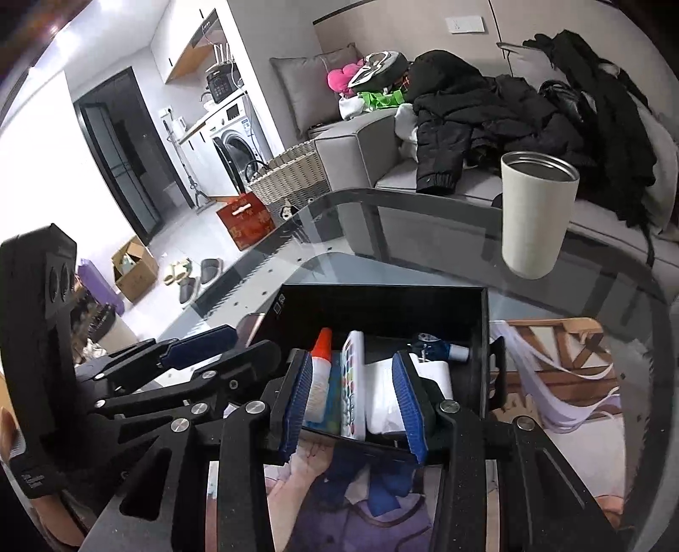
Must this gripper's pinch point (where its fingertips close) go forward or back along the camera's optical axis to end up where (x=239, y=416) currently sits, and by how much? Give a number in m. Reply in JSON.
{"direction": "back", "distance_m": 0.058}

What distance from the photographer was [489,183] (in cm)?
56.8

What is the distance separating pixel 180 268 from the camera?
145.6 centimetres

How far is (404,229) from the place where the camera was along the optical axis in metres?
0.394

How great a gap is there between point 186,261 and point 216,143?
809 millimetres

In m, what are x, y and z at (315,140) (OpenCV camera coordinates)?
(-0.116, -0.489, 0.721)

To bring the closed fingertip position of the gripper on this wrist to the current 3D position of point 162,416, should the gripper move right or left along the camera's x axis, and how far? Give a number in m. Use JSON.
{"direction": "left", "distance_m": 0.071}

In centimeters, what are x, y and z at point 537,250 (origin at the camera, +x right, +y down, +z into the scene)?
(19.0, -4.5, 21.5)

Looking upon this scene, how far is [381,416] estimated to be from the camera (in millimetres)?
139

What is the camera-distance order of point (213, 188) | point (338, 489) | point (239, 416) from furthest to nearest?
point (213, 188), point (338, 489), point (239, 416)

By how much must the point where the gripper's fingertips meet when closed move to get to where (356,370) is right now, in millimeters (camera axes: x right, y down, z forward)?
(2, 16, 49)

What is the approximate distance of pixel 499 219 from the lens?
33.9 cm

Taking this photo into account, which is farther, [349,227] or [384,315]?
[349,227]

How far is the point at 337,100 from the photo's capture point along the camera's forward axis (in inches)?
41.68

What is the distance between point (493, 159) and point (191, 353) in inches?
30.53

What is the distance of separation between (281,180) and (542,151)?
3.062ft

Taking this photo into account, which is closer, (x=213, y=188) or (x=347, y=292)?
(x=347, y=292)

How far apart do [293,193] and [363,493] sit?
107.7 centimetres

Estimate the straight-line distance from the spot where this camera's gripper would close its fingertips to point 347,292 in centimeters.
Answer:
8.8

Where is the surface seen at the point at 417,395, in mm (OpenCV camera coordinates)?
(23, 35, 83)

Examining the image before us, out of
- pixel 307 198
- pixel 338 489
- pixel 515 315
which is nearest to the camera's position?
pixel 338 489

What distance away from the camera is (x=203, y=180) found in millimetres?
2253

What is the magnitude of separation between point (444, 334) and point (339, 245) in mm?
248

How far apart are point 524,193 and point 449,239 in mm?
165

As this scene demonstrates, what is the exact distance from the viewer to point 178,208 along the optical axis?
2.667 meters

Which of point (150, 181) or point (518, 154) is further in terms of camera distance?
point (150, 181)

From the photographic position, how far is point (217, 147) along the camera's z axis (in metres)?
1.287
